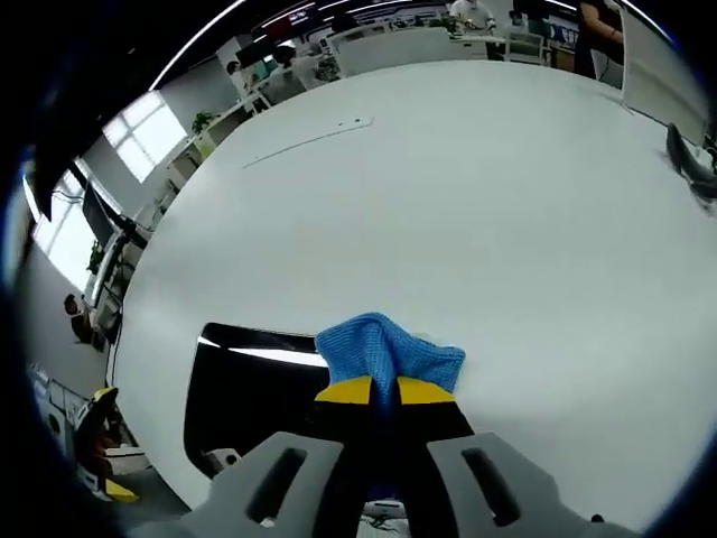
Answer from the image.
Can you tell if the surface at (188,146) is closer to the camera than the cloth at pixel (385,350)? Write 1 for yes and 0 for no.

0

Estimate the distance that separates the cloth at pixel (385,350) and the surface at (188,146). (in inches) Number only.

183.9

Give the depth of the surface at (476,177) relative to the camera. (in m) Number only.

0.207

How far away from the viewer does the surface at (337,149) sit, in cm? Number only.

31.5

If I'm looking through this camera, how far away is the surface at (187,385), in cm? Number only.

17.7

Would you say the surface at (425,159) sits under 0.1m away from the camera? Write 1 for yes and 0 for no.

0

